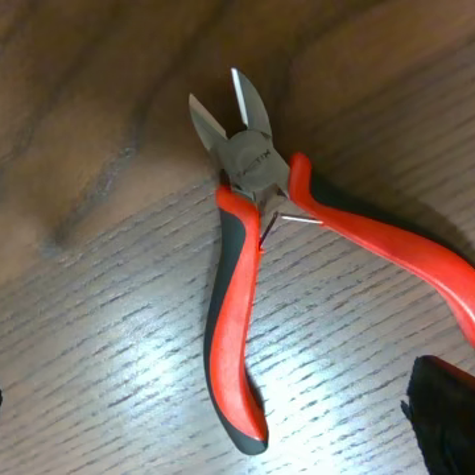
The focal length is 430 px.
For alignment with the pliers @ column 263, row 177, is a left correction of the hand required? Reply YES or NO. NO.
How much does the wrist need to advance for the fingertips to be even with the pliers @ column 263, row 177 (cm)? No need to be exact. About 3 centimeters, forward only.
